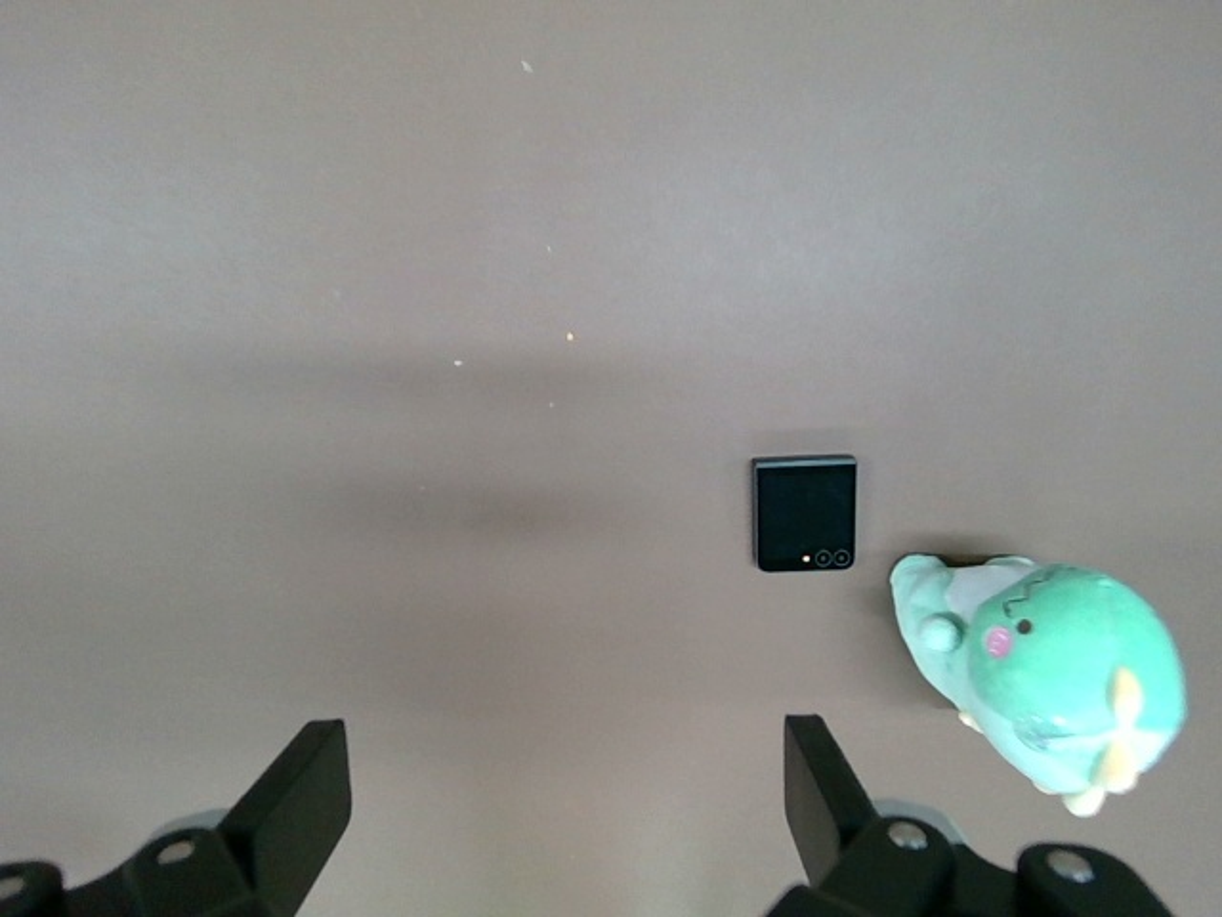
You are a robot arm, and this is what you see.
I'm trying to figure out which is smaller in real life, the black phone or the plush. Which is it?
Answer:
the black phone
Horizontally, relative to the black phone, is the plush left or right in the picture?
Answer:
right
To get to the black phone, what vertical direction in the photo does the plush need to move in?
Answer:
up
